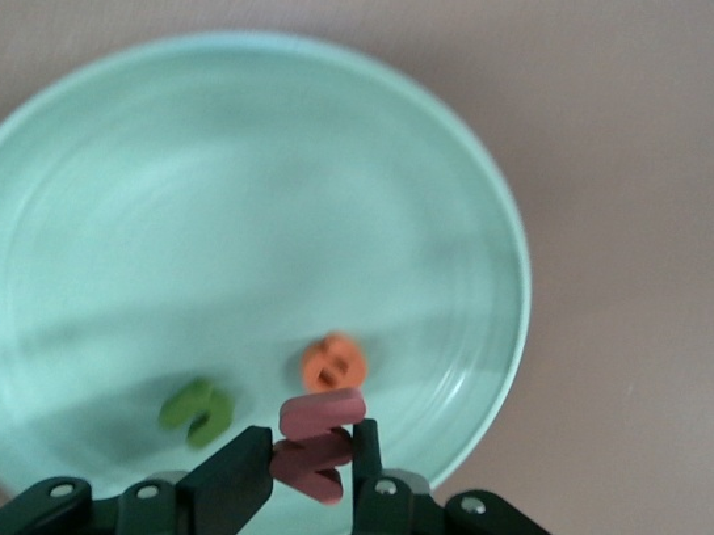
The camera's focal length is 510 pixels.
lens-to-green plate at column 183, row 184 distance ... 17.1 centimeters.
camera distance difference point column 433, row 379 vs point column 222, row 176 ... 3.8 centimeters.
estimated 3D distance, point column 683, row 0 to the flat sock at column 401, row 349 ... Not in view.
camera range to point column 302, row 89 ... 15.8 centimeters.
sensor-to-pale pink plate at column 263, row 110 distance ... Not in view.
